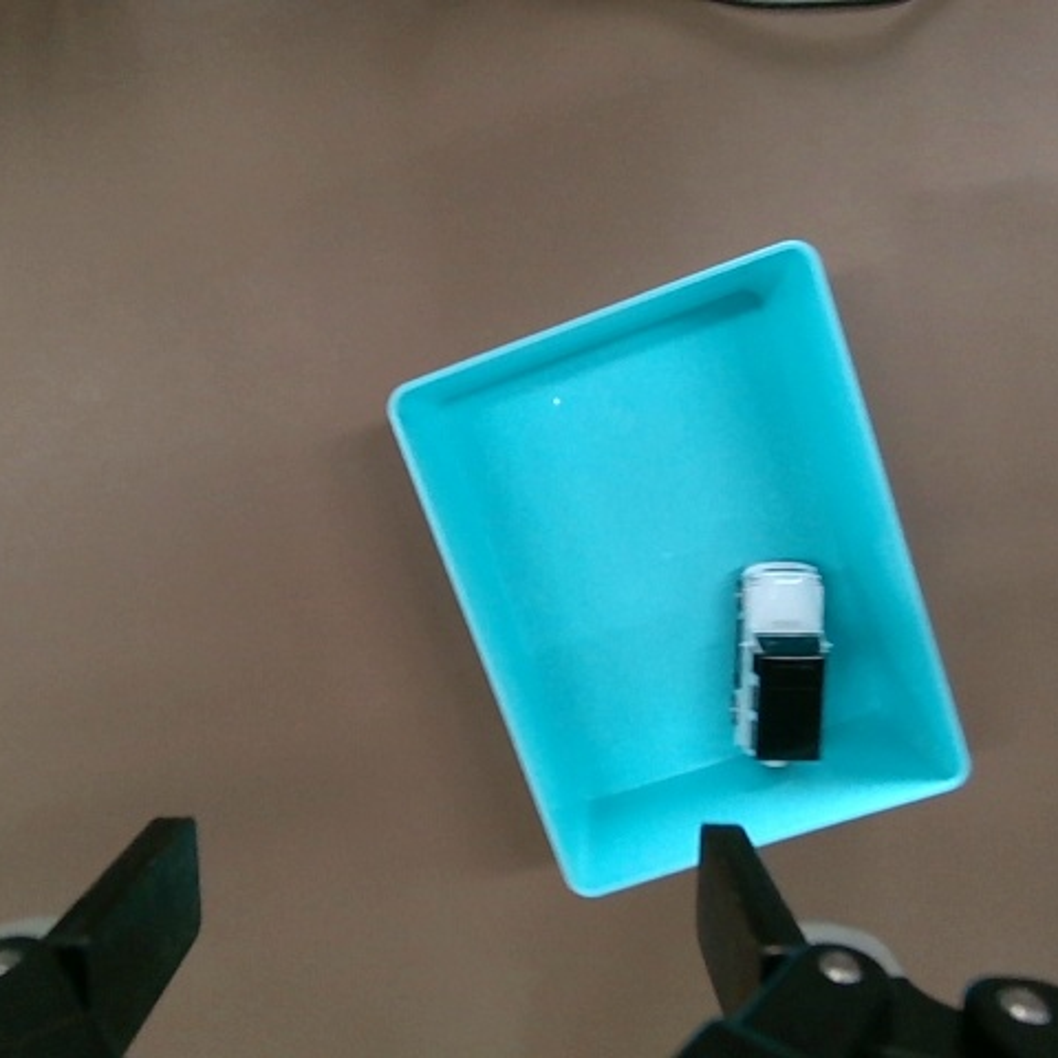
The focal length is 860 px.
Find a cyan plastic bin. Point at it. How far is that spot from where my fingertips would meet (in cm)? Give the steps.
Where the fingertips would meet: at (456, 842), depth ≈ 16.4 cm
Cyan plastic bin: at (675, 439), depth ≈ 56.4 cm
Ahead = object depth − fingertip depth = 56.4 − 16.4 = 40.0 cm
Right of the fingertips ≈ 11.8 cm
Down from the fingertips ≈ -12.1 cm
Total distance = √(ahead² + right² + down²) = √(40.0² + 11.8² + (-12.1)²) = 43.4 cm
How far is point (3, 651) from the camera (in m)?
0.62
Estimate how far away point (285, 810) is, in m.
0.62
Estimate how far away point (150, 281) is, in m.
0.57
